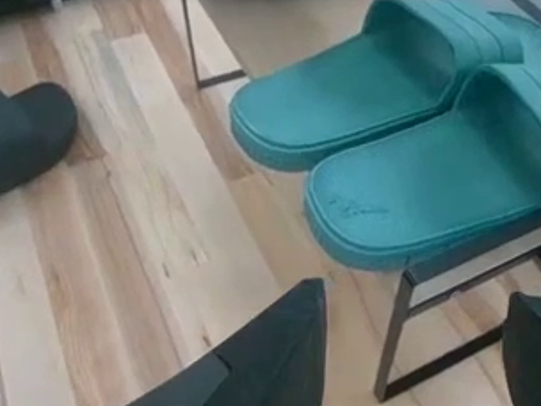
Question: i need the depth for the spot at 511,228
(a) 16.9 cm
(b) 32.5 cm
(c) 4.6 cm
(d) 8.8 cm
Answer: b

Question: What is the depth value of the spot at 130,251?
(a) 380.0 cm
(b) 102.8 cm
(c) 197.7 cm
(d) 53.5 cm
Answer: d

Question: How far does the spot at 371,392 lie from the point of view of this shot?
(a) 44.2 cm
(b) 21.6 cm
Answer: a

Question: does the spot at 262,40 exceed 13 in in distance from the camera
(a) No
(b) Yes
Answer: b

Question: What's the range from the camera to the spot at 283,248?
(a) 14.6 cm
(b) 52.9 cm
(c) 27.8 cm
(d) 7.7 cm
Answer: b

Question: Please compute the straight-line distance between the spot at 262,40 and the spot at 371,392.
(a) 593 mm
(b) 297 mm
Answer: b

